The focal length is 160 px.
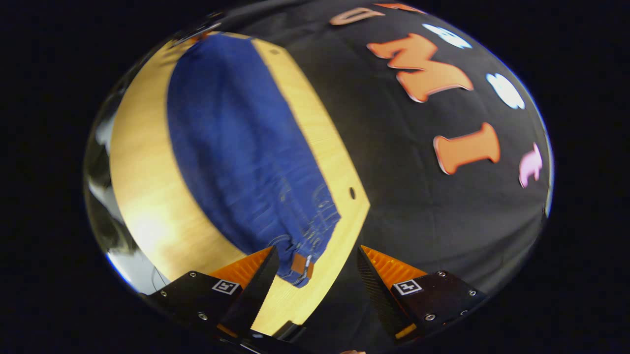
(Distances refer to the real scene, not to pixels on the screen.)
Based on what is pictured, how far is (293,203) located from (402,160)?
52.8 centimetres

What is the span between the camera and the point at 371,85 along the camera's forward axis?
1.722ft

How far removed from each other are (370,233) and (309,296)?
1.974 ft

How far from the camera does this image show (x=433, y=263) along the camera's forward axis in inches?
21.46

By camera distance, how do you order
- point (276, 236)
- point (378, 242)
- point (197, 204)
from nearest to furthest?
point (197, 204)
point (276, 236)
point (378, 242)

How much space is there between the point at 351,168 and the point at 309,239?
0.488 meters

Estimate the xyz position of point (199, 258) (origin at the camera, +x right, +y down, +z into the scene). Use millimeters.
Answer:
(-153, 116, 142)

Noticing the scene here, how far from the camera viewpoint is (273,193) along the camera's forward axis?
0.900 ft

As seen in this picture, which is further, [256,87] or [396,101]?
[396,101]

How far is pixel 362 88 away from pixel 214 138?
2.047 ft

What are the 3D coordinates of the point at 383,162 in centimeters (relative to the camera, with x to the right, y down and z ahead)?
(30.0, -9.0, 64.8)

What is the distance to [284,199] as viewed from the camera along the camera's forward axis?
290 millimetres

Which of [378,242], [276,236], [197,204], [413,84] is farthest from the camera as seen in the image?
[378,242]

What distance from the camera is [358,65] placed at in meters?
0.505

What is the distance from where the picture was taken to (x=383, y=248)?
720 millimetres

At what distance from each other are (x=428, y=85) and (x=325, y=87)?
479mm

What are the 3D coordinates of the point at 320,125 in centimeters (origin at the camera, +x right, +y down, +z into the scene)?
(2.0, -24.7, 58.9)

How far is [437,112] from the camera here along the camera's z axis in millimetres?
431

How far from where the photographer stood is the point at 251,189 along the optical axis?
24.1cm

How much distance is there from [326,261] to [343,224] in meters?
0.162

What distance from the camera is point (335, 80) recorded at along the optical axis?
0.589 meters

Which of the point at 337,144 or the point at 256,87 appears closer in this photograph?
the point at 256,87

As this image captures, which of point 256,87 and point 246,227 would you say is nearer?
point 246,227
